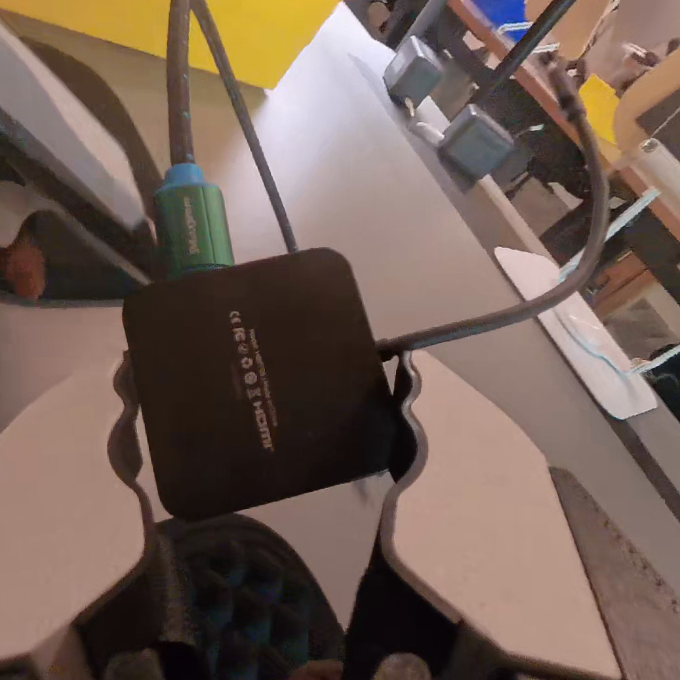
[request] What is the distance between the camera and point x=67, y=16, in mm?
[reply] 360mm
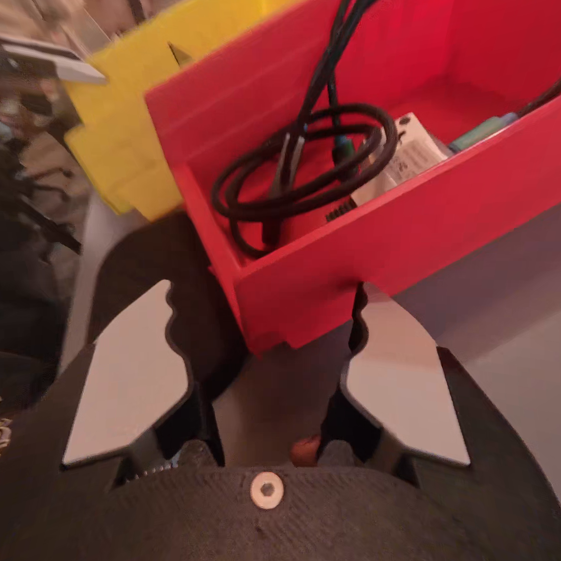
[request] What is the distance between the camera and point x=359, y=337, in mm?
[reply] 100mm
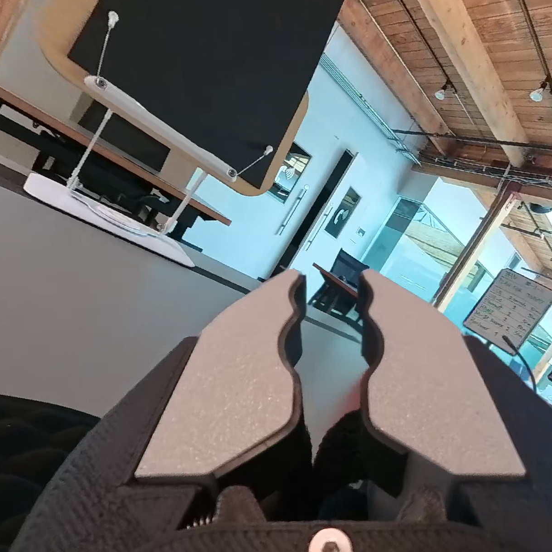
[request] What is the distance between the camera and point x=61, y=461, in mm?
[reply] 132mm
